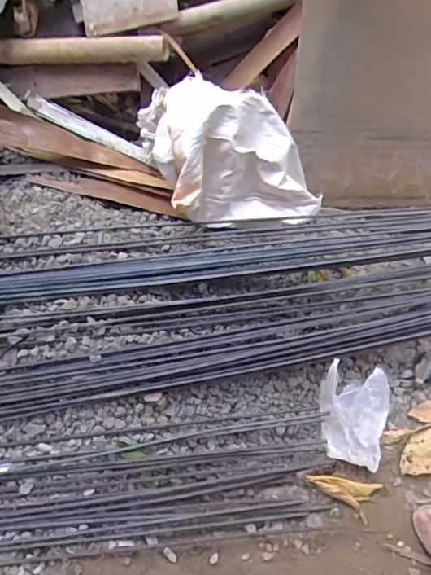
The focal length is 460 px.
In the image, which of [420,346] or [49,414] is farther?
[420,346]

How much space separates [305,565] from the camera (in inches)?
41.71

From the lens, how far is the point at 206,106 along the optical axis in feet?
3.805

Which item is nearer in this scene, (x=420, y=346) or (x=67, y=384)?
(x=67, y=384)

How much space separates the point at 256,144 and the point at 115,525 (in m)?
1.006

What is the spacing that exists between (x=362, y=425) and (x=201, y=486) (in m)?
0.422

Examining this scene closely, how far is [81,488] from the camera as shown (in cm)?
110.9

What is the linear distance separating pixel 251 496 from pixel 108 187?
2.975 feet

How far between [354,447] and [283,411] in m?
0.189

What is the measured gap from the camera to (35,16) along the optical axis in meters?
1.249

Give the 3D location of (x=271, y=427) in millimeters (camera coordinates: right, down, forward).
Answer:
(140, 353, 1147)

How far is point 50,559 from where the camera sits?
1.059 meters

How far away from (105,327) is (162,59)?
29.41 inches

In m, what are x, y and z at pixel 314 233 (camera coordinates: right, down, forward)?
(0.268, -0.147, 1.235)

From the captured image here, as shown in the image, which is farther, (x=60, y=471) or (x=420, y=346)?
(x=420, y=346)

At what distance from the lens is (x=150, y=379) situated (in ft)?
3.694

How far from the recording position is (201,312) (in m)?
1.141

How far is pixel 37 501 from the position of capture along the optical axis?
109.6 centimetres

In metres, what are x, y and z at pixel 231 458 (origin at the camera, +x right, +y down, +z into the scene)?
(0.040, 0.426, 1.139)

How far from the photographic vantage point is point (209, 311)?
114.1cm

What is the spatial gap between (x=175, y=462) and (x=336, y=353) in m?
0.484
